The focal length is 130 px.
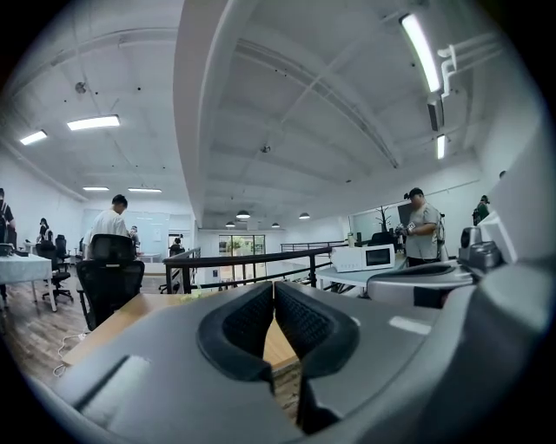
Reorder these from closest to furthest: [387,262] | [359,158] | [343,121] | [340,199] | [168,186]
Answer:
[387,262] → [343,121] → [359,158] → [168,186] → [340,199]

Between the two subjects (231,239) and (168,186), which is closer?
(168,186)

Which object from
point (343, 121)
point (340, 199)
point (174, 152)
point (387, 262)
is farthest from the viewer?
point (340, 199)

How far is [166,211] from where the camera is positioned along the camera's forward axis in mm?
4414

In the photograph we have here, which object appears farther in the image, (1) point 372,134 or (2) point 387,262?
(1) point 372,134

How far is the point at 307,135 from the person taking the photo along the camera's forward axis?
2.992m

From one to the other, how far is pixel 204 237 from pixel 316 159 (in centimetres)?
616.5

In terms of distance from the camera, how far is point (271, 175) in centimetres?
497.0

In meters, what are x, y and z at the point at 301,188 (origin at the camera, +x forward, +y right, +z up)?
(6.273, 1.269, 1.582)

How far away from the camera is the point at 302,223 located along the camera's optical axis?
7.027 metres

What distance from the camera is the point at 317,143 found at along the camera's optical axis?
3287 millimetres

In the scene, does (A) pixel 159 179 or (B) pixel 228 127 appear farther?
(A) pixel 159 179

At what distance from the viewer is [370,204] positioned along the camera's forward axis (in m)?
4.990

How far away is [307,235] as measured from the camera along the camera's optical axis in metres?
6.751

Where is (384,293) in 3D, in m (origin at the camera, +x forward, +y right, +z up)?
(0.096, 0.105, -0.071)

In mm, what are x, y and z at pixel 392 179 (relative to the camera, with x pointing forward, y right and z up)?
(4187, 4753, 1707)

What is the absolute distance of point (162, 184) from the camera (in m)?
4.339

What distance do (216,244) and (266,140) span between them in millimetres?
5444

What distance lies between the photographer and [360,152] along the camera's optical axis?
3526mm

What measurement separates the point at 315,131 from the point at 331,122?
1.454 feet

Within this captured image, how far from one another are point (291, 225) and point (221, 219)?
386.9cm

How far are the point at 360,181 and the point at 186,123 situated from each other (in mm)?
6628

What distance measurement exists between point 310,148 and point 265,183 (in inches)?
101.49
